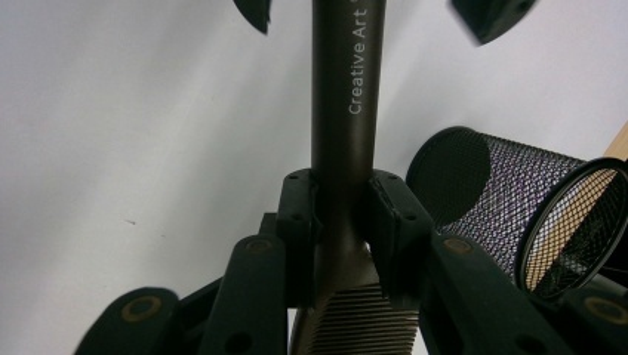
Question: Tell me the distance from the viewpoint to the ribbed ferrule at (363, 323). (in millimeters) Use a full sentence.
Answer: The ribbed ferrule at (363, 323) is at a depth of 97 millimeters.

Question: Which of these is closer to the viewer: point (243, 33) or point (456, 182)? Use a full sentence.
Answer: Of point (456, 182) and point (243, 33), the one nearer the lens is point (243, 33).

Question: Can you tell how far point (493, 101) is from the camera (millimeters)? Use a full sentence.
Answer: The range from the camera to point (493, 101) is 251 millimeters.

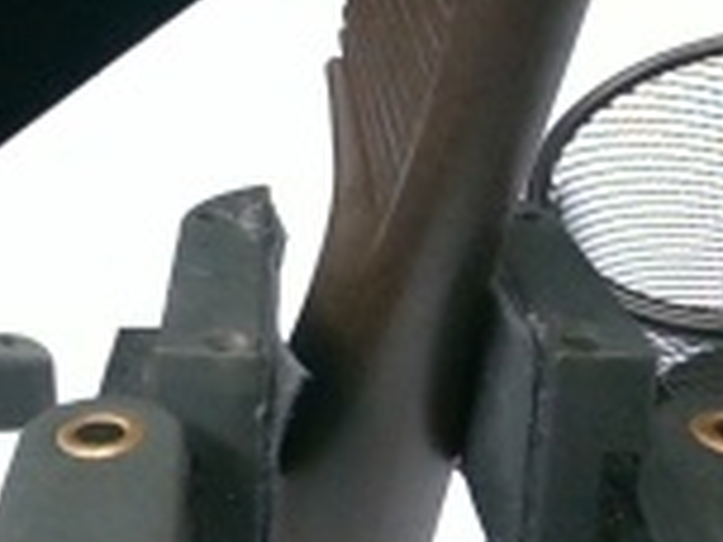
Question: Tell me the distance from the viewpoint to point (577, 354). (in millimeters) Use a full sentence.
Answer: Point (577, 354) is at a depth of 76 millimeters.

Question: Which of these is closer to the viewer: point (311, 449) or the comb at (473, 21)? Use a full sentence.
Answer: Of the comb at (473, 21) and point (311, 449), the one nearer the lens is the comb at (473, 21).

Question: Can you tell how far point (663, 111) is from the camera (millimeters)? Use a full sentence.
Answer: The range from the camera to point (663, 111) is 227 millimeters.

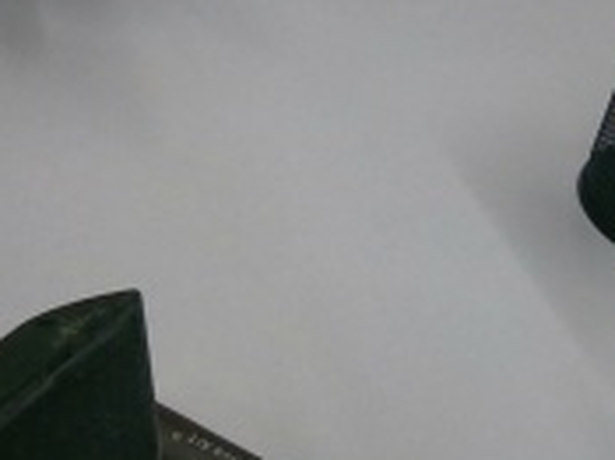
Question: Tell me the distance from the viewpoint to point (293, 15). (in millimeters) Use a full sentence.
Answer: Point (293, 15) is at a depth of 419 millimeters.

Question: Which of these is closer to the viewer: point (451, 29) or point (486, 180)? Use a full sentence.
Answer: Of point (486, 180) and point (451, 29), the one nearer the lens is point (486, 180).

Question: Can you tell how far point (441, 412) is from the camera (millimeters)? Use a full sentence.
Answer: The range from the camera to point (441, 412) is 234 millimeters.

